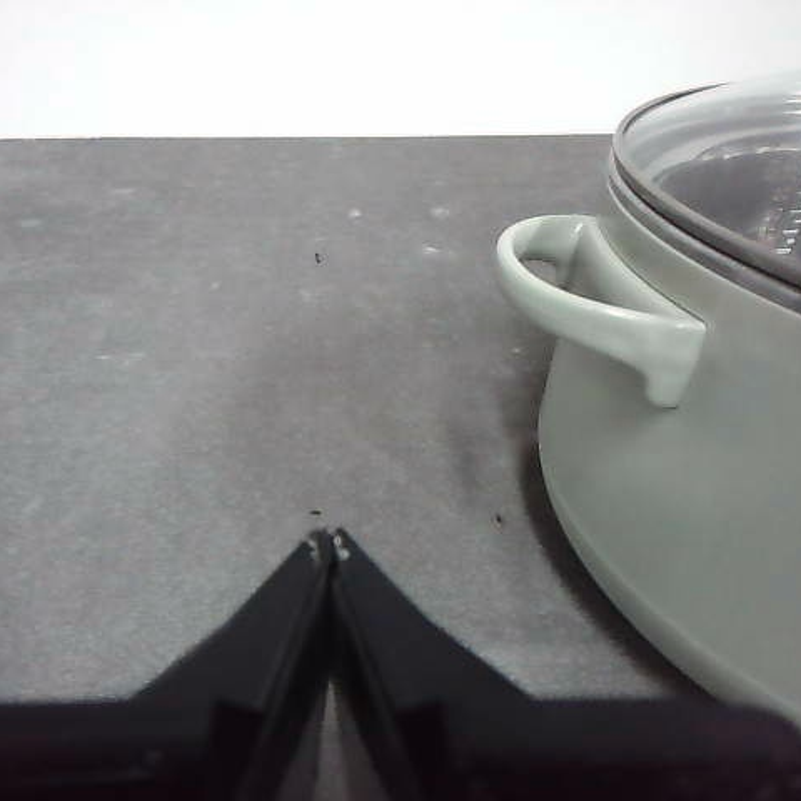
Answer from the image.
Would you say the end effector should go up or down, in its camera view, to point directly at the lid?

Up

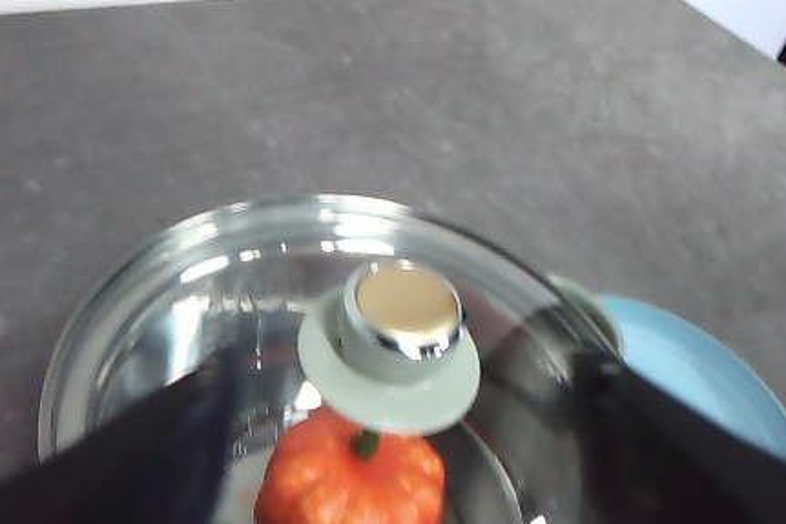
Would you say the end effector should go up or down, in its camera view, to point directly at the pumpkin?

Down

